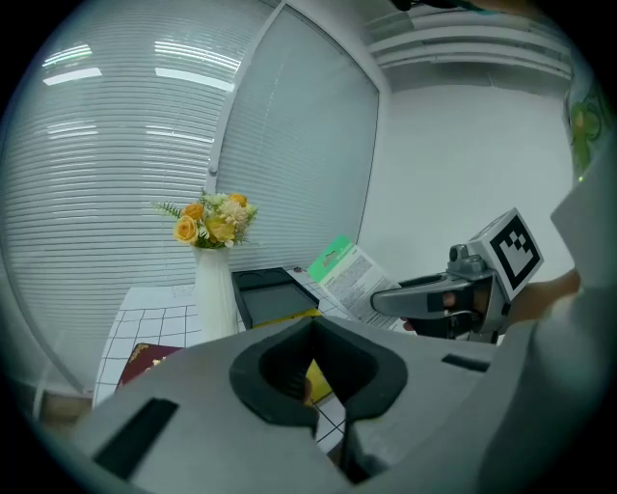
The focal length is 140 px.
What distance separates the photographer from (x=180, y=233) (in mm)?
181

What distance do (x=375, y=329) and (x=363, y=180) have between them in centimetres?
119.0

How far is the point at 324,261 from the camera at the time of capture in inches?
7.23

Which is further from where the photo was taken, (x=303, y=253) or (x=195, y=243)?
(x=303, y=253)

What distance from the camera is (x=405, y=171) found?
893mm

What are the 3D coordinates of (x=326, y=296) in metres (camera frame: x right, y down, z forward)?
(0.068, 0.208, 0.578)

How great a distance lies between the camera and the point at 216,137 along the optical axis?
1.290 ft

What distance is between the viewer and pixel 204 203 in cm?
23.4

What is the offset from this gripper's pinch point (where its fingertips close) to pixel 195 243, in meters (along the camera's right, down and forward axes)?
(-0.216, -0.058, 0.115)

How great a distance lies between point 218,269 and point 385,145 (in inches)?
54.23

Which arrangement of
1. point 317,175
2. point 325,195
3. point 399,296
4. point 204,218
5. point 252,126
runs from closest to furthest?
point 399,296 → point 204,218 → point 252,126 → point 317,175 → point 325,195

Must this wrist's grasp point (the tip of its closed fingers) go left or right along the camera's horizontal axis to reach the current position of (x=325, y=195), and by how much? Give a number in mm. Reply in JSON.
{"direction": "right", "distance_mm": 85}

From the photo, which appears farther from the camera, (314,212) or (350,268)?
(314,212)

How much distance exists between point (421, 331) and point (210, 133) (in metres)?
0.75

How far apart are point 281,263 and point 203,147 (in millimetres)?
623

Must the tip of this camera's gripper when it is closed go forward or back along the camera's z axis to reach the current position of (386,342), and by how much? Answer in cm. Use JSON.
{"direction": "back", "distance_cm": 5.1}

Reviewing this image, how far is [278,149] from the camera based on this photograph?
571mm

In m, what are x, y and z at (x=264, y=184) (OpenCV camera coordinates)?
(-0.195, -0.266, 0.588)

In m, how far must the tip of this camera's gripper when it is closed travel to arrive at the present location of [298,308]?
0.31

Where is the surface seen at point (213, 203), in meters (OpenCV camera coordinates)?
(-0.181, -0.081, 0.240)

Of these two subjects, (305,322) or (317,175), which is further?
(317,175)

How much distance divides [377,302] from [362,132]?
1.21 metres

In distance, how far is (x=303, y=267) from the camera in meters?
0.88

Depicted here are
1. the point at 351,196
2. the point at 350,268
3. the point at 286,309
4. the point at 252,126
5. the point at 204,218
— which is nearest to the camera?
the point at 350,268

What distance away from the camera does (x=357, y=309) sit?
162 mm

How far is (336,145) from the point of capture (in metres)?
0.78

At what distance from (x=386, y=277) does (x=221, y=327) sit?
0.34 m
